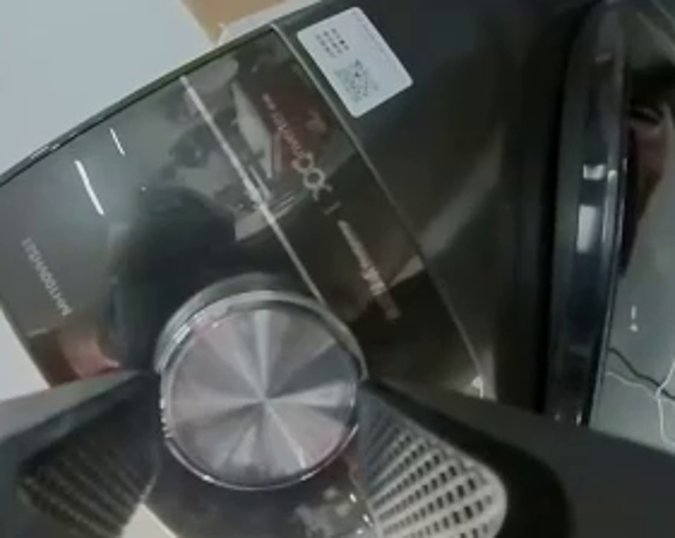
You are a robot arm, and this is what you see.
the surface at (421, 342) camera range: 5.5 in
the round brushed-silver dial at (260, 392) camera range: 4.1 in
the surface at (423, 515) camera range: 3.2 in
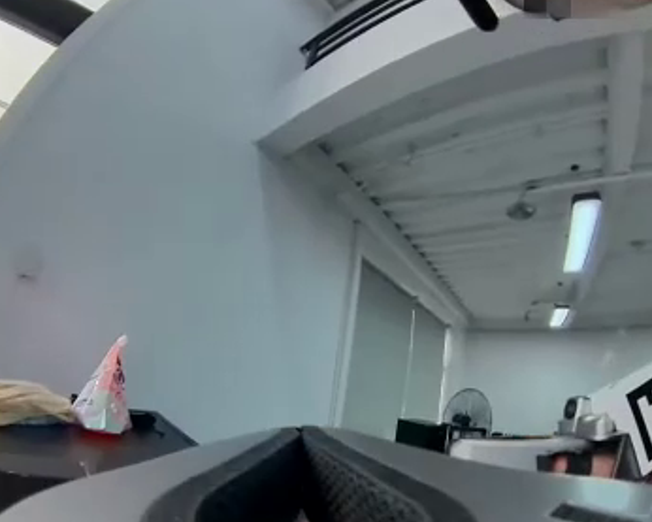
the red-and-white bag at (102, 387) camera range: 20.5 in
the surface at (104, 87) camera range: 39.5 in
the surface at (309, 44) camera range: 86.9 in
